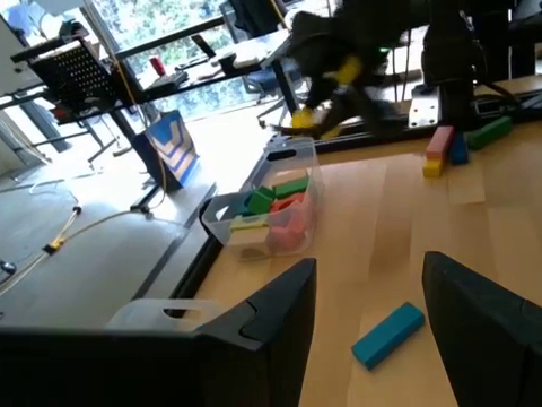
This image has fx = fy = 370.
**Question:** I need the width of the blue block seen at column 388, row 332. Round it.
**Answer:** 3 cm

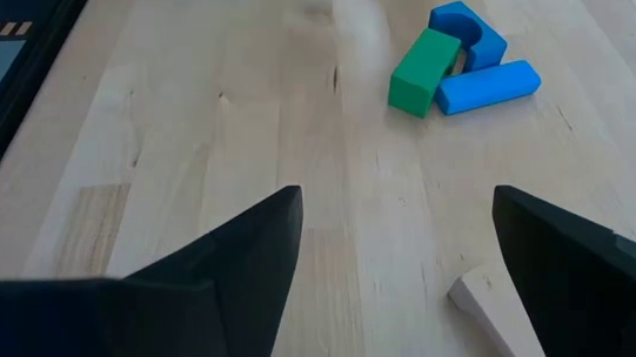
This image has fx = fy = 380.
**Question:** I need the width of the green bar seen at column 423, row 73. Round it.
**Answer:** 3 cm

